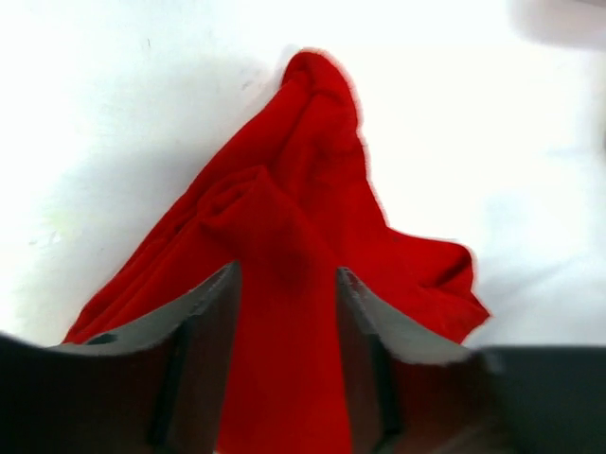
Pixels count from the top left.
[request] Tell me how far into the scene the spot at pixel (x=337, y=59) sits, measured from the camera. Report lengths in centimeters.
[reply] 23.2 centimeters.
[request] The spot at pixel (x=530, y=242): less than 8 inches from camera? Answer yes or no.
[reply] no
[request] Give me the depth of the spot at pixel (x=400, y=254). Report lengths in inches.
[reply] Roughly 10.4 inches.
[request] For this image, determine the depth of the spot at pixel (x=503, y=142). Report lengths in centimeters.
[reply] Roughly 33.3 centimeters.
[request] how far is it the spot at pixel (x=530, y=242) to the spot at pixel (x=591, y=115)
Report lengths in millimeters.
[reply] Roughly 170 millimeters in a straight line.
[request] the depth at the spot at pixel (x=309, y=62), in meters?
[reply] About 0.196 meters from the camera.
